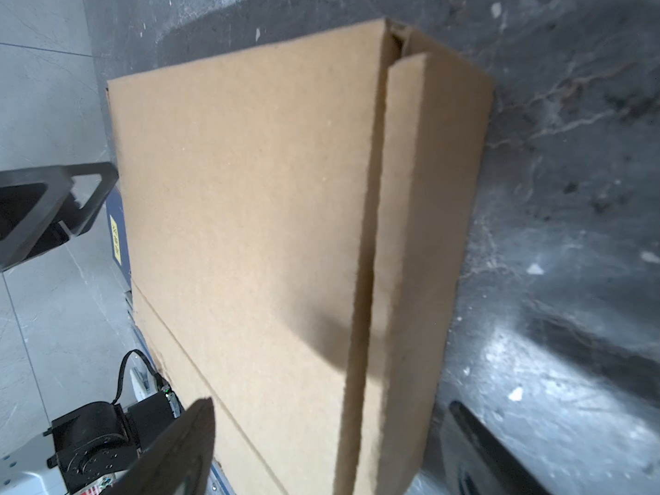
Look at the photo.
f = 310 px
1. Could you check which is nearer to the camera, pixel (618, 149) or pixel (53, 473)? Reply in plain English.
It's pixel (618, 149).
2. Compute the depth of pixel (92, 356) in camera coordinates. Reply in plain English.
Somewhere near 69.0 centimeters.
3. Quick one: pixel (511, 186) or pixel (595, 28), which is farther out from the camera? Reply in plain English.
It would be pixel (511, 186).
